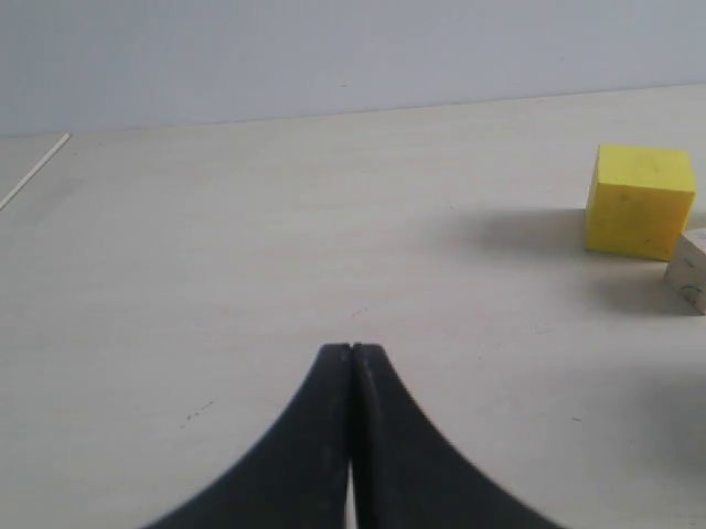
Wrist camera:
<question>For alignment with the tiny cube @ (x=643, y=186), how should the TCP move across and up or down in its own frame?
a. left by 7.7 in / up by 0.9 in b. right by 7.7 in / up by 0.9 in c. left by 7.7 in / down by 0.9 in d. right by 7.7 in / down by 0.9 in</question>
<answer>d</answer>
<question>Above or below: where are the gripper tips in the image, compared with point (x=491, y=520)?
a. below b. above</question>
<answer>b</answer>
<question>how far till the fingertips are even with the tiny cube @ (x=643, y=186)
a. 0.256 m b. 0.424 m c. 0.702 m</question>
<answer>a</answer>
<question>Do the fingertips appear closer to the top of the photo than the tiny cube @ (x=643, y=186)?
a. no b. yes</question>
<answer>a</answer>
